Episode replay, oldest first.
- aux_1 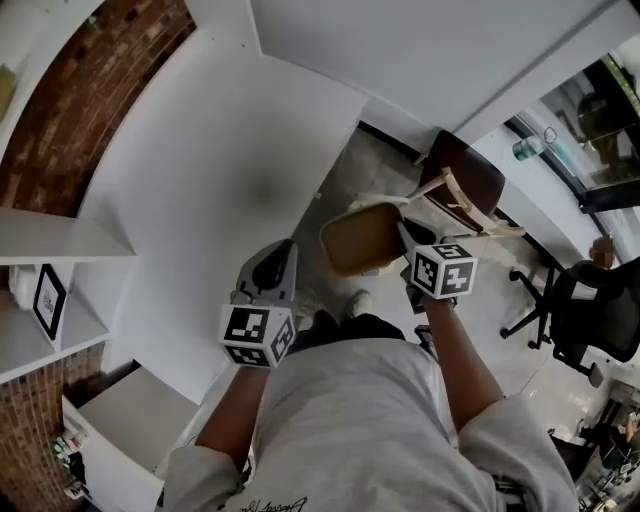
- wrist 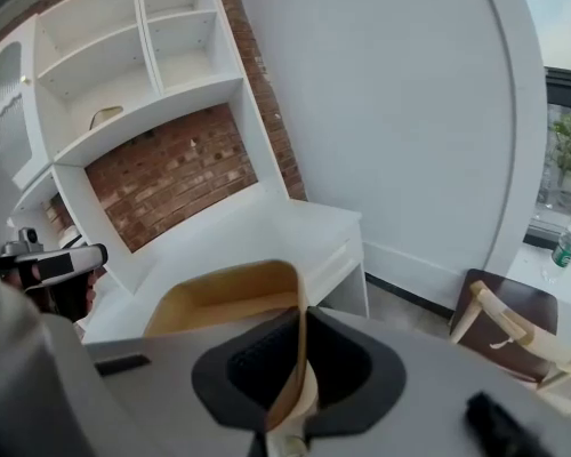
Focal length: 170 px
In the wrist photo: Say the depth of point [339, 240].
Approx. 41.7 cm.

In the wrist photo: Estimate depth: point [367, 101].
Approx. 51.3 cm.

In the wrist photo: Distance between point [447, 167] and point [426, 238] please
Approx. 31.6 cm.

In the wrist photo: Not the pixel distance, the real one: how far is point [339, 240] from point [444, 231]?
Approx. 48.8 cm.

